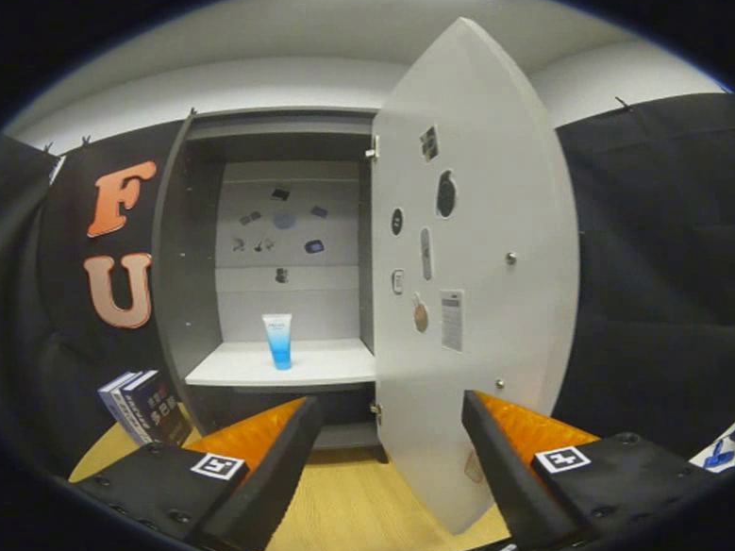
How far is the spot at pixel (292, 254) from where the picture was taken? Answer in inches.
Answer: It's roughly 29.3 inches from the lens.
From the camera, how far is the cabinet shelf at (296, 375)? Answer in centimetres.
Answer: Roughly 52.9 centimetres from the viewpoint.
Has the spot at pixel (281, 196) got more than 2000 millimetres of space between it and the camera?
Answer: No.
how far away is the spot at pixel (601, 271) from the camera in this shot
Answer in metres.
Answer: Roughly 0.887 metres from the viewpoint.
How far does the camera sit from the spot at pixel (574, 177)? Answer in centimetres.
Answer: 97.2 centimetres from the camera.
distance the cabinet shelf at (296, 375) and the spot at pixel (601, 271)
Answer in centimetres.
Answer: Best guess: 106.4 centimetres.
